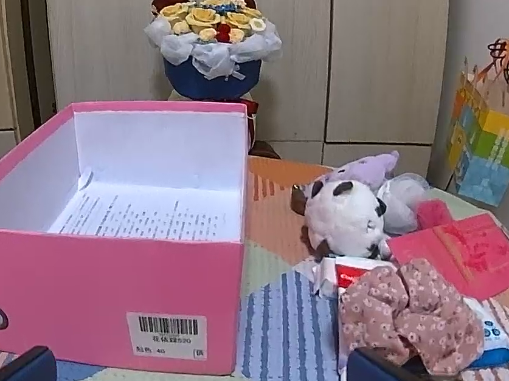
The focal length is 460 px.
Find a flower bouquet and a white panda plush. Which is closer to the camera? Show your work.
Flower bouquet: pixel (214, 44), depth ≈ 79.9 cm
White panda plush: pixel (342, 214), depth ≈ 39.1 cm
Compare the depths: 39.1 < 79.9
Closer to the camera: white panda plush
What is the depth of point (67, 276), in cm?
27.2
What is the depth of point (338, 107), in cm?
114.6
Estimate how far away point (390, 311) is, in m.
0.276
